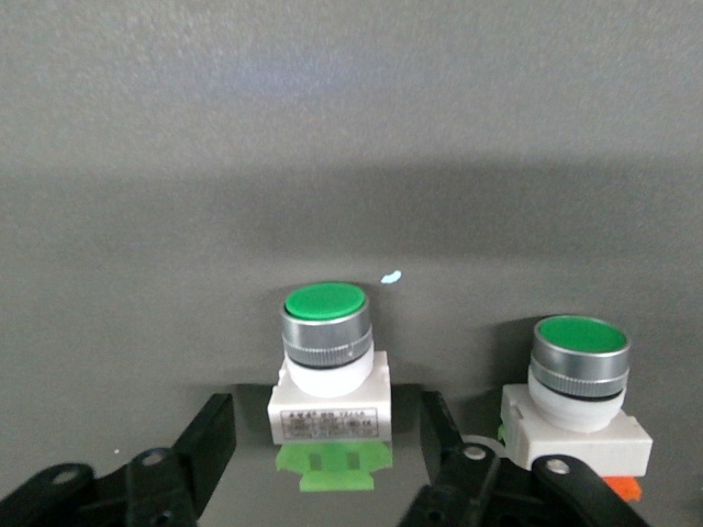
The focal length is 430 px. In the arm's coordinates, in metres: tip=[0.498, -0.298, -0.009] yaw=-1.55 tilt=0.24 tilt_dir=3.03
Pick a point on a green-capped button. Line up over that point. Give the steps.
Green-capped button: pixel (327, 301)
Where the gripper would land: (328, 429)
Offset right in the image ≈ 0.004 m
Offset up in the image ≈ 0.062 m
Image right, in the arm's axes = (cos(yaw), sin(yaw)) = (cos(-1.55), sin(-1.55)) = (0.021, -1.000)
Image up, in the arm's axes = (-sin(yaw), cos(yaw)) = (1.000, 0.021)
Move = offset right × image right + offset up × image up = 0.004 × (0.021, -1.000) + 0.062 × (1.000, 0.021) = (0.062, -0.003) m
Goal = tip + move = (0.498, -0.298) + (0.062, -0.003) = (0.560, -0.301) m
Distance to move = √(0.062² + (-0.003)²) = 0.062 m
Lined up before moving (within 0.02 m)? 0.062 ≥ 0.02, so no
